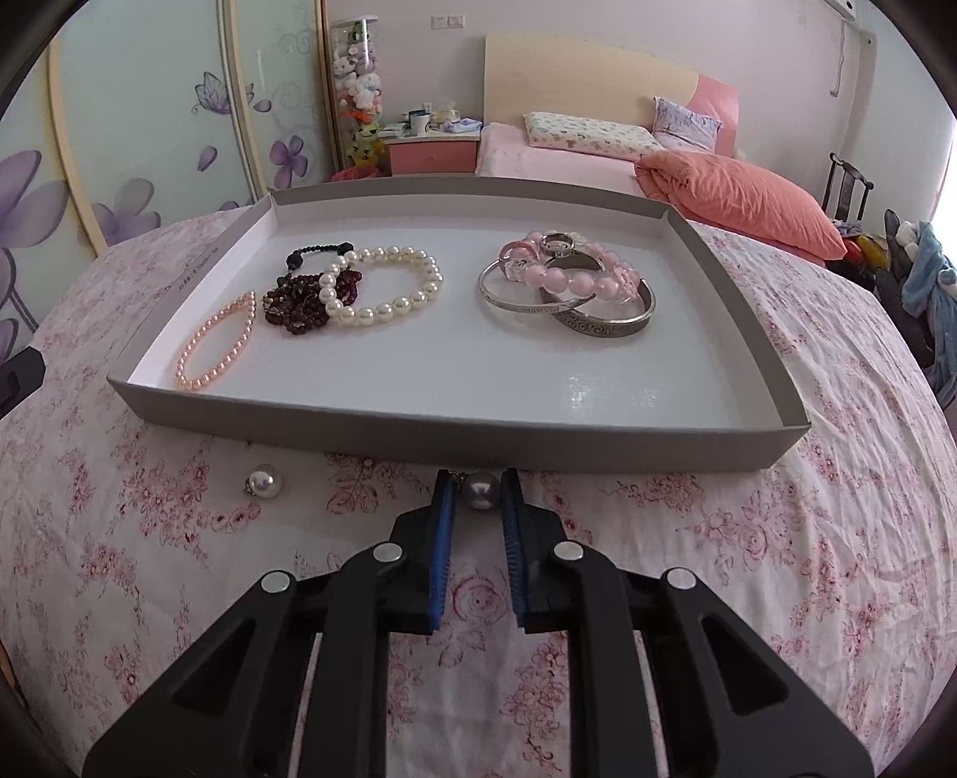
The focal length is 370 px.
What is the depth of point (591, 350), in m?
0.171
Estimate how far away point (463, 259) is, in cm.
21.7
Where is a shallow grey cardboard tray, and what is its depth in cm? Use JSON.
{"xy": [455, 434], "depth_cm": 11.0}
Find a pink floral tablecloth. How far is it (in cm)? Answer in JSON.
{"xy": [748, 539], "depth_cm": 11.0}
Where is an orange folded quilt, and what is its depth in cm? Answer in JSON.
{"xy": [742, 195], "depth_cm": 74.4}
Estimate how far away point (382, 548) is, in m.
0.076
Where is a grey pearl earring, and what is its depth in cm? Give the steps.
Position in the image: (482, 489)
Opposite edges: (480, 470), (480, 510)
Apparent span = 510 - 470 = 40 px
True span ≈ 1.4 cm
Depth = focal length × true span / apparent span = 370 × 1.4 / 40 = 12.9 cm
